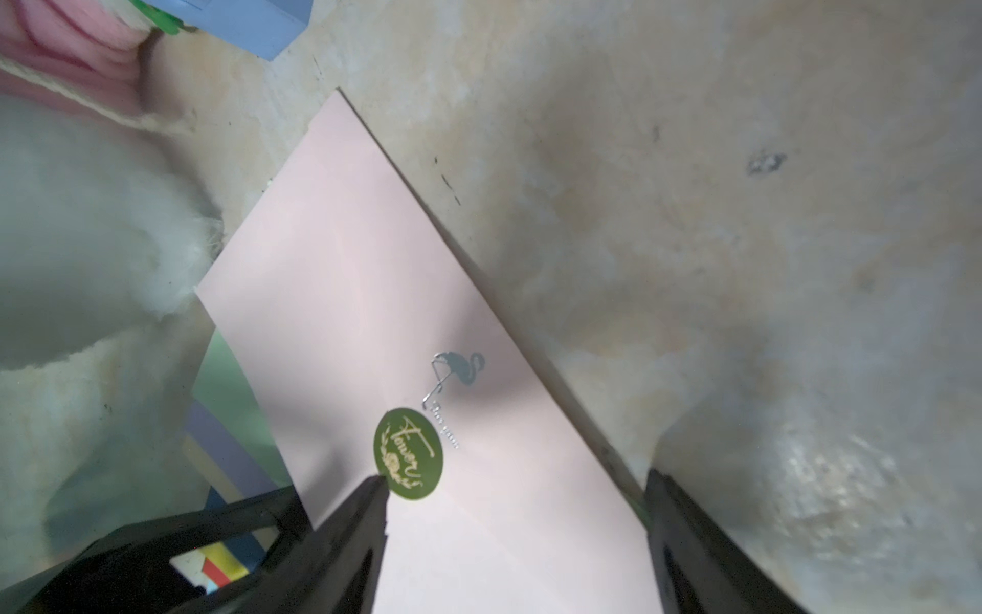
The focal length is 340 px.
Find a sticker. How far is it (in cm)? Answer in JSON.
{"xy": [408, 454], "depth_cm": 13.2}
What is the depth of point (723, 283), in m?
0.086
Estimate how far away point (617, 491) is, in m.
0.102
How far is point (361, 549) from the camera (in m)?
0.096
